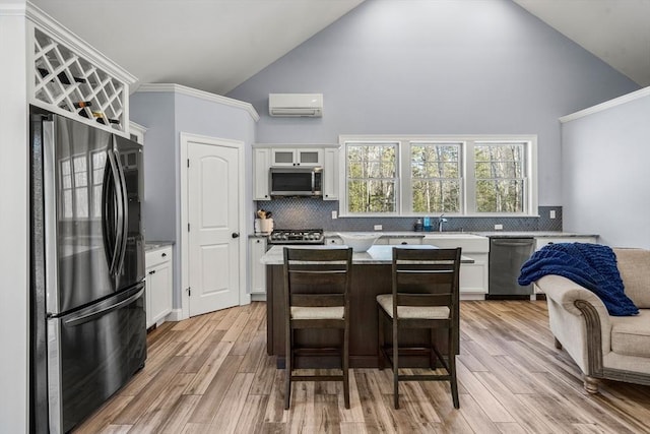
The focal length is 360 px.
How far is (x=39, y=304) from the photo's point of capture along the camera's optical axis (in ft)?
6.18

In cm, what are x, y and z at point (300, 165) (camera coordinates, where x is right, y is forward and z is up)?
(-35, 515, 73)

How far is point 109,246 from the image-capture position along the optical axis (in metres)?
2.28

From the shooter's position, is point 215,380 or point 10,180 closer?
point 10,180

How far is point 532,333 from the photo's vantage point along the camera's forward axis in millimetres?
3654

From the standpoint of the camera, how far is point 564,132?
548 cm

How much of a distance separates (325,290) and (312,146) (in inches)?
115

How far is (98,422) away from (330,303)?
5.04 ft

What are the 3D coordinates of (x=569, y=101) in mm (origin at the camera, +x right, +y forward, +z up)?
(3690, 5508, 1749)

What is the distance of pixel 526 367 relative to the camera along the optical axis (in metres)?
2.88

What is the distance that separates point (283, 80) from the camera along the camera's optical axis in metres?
5.46

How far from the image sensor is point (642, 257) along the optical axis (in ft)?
9.82

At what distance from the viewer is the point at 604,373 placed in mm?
2412

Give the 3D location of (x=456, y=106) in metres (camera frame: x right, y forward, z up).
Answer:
(1.99, 5.50, 1.67)

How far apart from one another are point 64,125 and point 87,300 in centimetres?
98

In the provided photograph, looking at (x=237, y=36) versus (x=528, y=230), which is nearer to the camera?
(x=237, y=36)

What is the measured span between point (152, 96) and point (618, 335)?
15.7 ft

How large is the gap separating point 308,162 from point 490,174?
2.85 meters

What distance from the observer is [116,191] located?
7.59ft

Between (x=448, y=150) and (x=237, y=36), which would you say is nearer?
(x=237, y=36)

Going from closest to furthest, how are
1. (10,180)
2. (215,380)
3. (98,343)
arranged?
1. (10,180)
2. (98,343)
3. (215,380)

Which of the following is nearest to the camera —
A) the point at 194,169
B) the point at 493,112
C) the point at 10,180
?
the point at 10,180

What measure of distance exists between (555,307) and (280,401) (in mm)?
2265
